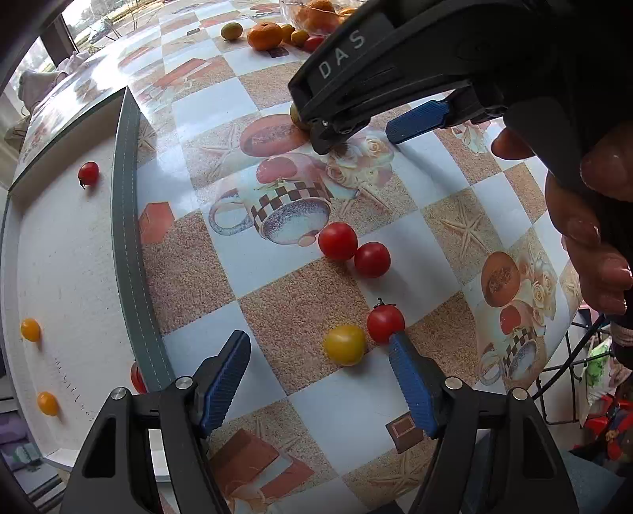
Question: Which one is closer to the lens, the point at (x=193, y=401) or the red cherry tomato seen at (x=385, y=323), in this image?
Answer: The point at (x=193, y=401)

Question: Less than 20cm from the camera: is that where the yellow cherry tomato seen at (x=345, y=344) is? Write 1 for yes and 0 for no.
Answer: 1

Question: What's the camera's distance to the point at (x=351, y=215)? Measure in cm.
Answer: 14.8cm

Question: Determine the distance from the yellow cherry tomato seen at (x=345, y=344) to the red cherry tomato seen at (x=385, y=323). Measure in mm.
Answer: 23mm

